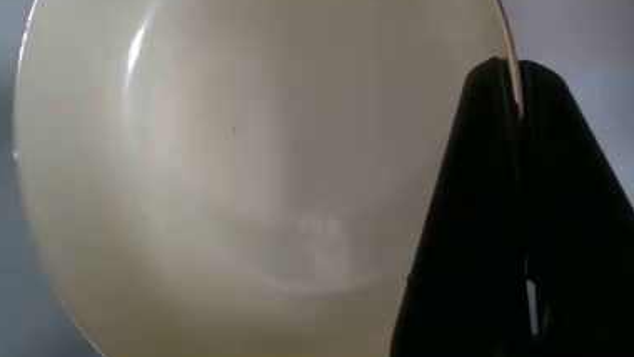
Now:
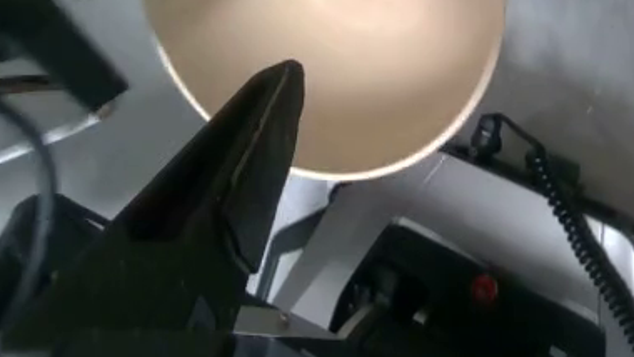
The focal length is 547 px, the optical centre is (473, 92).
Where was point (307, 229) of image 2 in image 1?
out of view
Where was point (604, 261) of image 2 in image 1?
out of view
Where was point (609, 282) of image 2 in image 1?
out of view
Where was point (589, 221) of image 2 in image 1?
out of view
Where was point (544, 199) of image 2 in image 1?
out of view
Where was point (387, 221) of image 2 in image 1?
out of view
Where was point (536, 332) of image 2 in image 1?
out of view
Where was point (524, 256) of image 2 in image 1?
out of view
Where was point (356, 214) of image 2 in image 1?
out of view
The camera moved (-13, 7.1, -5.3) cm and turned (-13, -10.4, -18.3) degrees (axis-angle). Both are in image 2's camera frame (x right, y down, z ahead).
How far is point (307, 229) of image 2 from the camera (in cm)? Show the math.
In image 1: out of view, so can't triangulate
Depth by eye: about 71.6 cm
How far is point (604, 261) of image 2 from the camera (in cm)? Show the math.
In image 1: out of view, so can't triangulate
Depth by eye: about 53.8 cm
